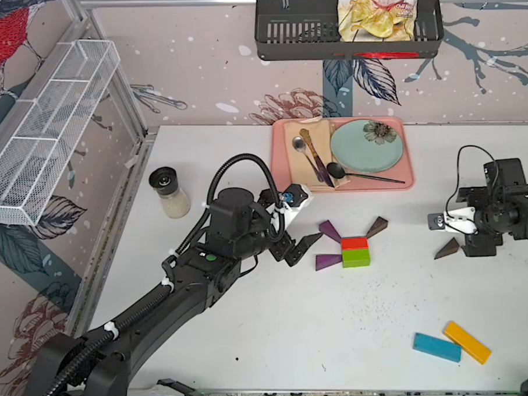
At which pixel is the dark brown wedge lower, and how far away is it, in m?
(380, 223), 0.991 m
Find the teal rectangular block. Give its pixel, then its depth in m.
(426, 343), 0.843 m
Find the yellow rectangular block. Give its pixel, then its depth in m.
(466, 342), 0.846 m
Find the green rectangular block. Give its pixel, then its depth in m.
(350, 256), 0.941 m
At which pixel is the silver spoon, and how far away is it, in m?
(298, 143), 1.166 m
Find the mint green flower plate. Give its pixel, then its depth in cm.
(360, 146), 117.2 cm
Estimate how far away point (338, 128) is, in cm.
120.1
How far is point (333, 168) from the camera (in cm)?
111.6
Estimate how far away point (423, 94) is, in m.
1.200
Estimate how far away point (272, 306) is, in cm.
90.5
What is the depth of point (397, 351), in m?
0.843
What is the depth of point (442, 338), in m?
0.855
